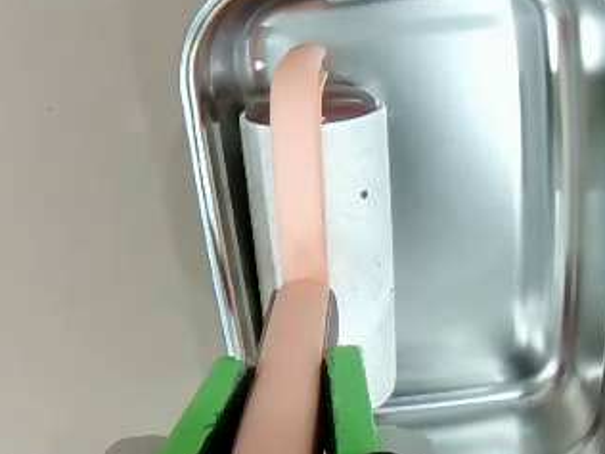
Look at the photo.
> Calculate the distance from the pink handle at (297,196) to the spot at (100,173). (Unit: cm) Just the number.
10.4
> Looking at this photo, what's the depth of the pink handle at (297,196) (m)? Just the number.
0.173
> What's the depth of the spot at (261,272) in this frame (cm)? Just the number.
21.1
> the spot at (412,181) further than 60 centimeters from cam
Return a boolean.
false
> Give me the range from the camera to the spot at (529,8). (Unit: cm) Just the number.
21.5
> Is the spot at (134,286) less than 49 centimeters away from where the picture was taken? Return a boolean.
true
